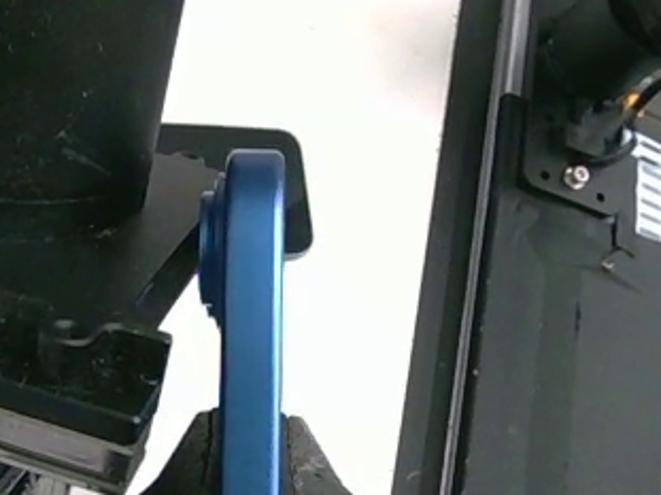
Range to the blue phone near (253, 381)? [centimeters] 10.2 cm
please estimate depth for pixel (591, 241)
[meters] 0.517 m
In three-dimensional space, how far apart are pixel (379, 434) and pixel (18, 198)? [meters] 0.338 m
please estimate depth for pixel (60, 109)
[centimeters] 10.1 cm
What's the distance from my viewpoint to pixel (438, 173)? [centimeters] 49.2 cm
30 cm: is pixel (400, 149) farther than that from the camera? yes
